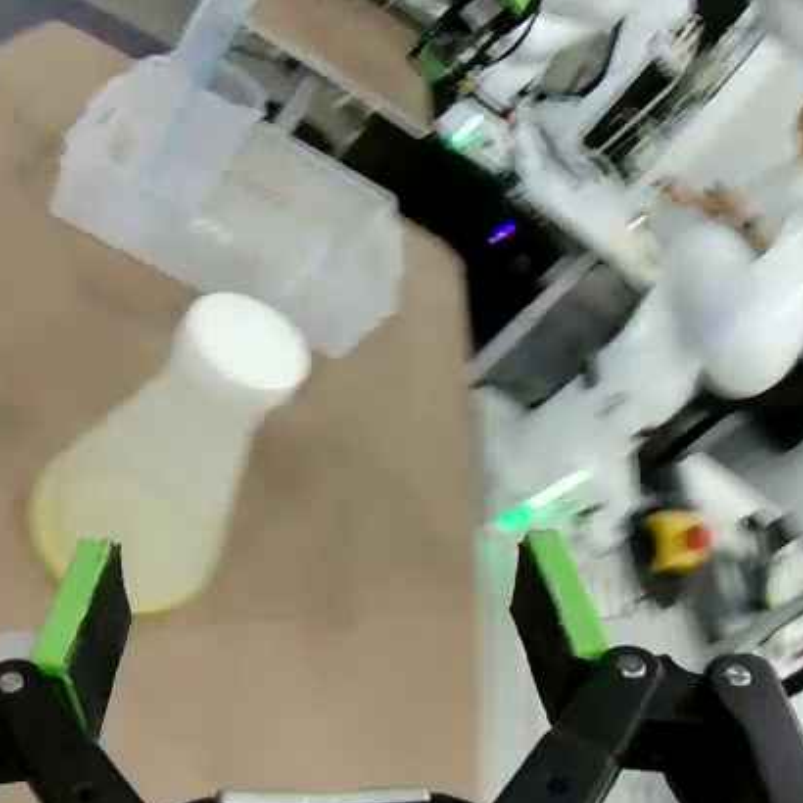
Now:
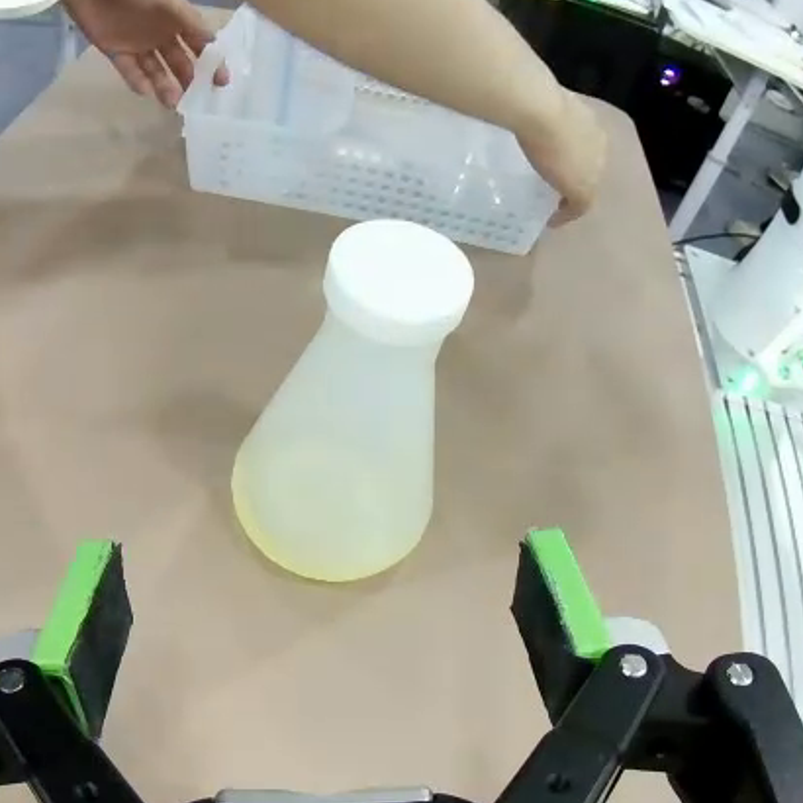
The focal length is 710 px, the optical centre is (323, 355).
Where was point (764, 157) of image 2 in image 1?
[572, 326]
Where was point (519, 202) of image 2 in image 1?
[344, 310]
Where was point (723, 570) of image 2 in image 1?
[467, 676]
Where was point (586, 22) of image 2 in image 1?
[440, 165]
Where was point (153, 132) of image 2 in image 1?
[33, 150]
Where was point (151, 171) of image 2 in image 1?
[21, 186]
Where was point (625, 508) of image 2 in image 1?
[385, 603]
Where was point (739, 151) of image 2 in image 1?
[550, 315]
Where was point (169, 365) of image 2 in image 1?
out of view
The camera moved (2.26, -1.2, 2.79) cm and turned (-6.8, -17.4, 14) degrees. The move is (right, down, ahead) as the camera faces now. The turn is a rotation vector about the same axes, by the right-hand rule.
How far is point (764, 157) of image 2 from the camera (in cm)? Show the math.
In image 1: (572, 326)
Lens distortion: too large to triangulate
Estimated depth ≈ 284.1 cm
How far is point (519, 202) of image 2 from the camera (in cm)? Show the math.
In image 1: (344, 310)
Lens distortion: too large to triangulate
Estimated depth ≈ 49.1 cm
